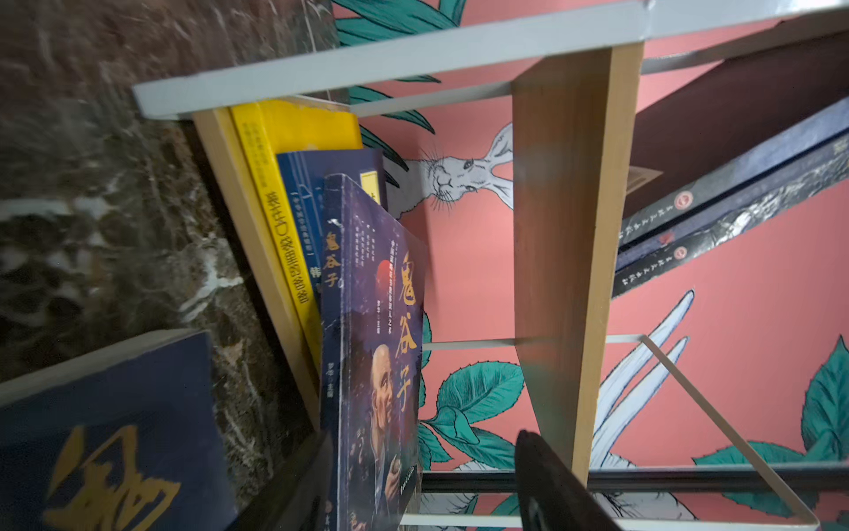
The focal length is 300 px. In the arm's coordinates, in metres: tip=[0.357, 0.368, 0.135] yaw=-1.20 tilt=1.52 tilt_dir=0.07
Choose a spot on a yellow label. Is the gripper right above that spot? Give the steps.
Yellow label: at (372, 178)
Where the gripper would land: (155, 457)
Offset right in the image ≈ 0.006 m
Offset up in the image ≈ 0.190 m
Image right, in the arm's axes = (cos(yaw), sin(yaw)) = (cos(-1.20), sin(-1.20)) = (0.362, -0.932)
Image up, in the arm's axes = (-sin(yaw), cos(yaw)) = (0.932, 0.362)
Move = offset right * image right + offset up * image up = 0.006 * (0.362, -0.932) + 0.190 * (0.932, 0.362) = (0.179, 0.063) m
New position = tip + move = (0.357, 0.368) + (0.179, 0.063) = (0.536, 0.431) m
Distance to move = sqrt(0.179^2 + 0.063^2) = 0.190 m
Lined up (within 0.02 m)? 0.190 >= 0.02, so no
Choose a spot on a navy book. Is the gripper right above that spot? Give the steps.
Navy book: at (376, 257)
Where the gripper would land: (155, 457)
Offset right in the image ≈ 0.026 m
Offset up in the image ≈ 0.121 m
Image right, in the arm's axes = (cos(yaw), sin(yaw)) = (cos(-1.20), sin(-1.20)) = (0.362, -0.932)
Image up, in the arm's axes = (-sin(yaw), cos(yaw)) = (0.932, 0.362)
Move = offset right * image right + offset up * image up = 0.026 * (0.362, -0.932) + 0.121 * (0.932, 0.362) = (0.122, 0.020) m
New position = tip + move = (0.357, 0.368) + (0.122, 0.020) = (0.479, 0.388) m
Distance to move = sqrt(0.122^2 + 0.020^2) = 0.124 m
Lined up (within 0.02 m)? 0.124 >= 0.02, so no
